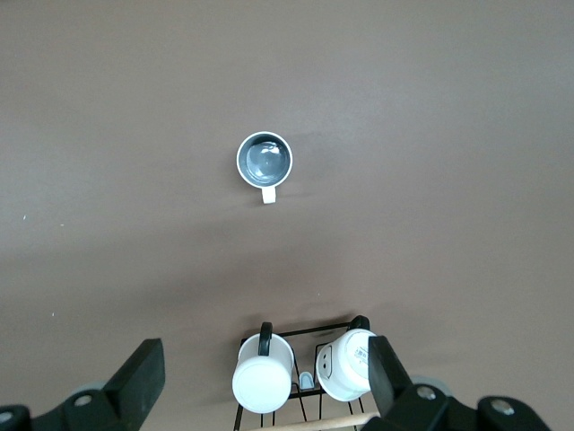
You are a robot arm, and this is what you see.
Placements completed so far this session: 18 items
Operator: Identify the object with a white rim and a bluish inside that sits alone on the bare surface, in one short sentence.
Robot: It is a mug.
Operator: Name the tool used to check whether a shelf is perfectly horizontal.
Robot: A spirit level
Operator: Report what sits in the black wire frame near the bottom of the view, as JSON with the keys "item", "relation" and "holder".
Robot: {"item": "two white mugs", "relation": "in", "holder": "black wire rack"}
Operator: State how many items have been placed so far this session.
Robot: 18 items
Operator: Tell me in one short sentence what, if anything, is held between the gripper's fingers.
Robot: The gripper's fingers are open and not holding anything.
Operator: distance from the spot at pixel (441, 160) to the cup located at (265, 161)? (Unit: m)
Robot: 0.305 m
